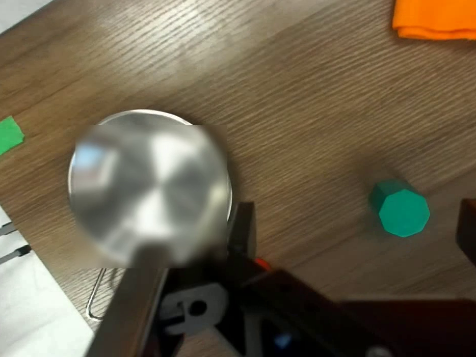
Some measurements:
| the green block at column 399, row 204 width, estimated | 4 centimetres |
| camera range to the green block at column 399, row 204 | 30 centimetres |
